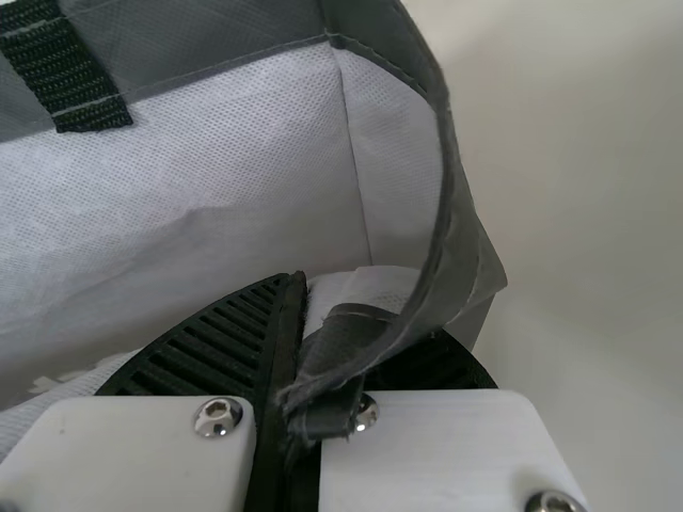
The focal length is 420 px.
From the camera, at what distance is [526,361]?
11.38 inches

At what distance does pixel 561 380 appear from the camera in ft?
0.832

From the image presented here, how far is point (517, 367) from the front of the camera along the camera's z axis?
302 mm

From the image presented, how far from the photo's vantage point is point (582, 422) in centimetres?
24.5

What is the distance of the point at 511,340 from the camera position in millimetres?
300
